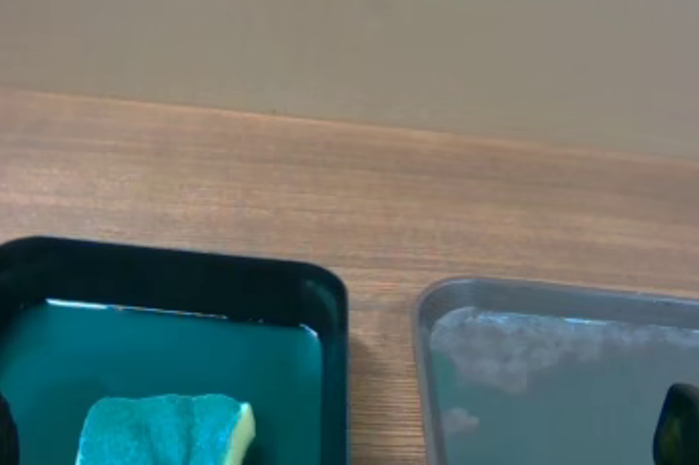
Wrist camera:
Prompt: Distance of the green sponge from the lens in inches? Just the number.
Response: 9.8

Prompt: How far laterally do the gripper fingers have to travel to be aligned with the green sponge in inches?
Response: 2.6 to the left

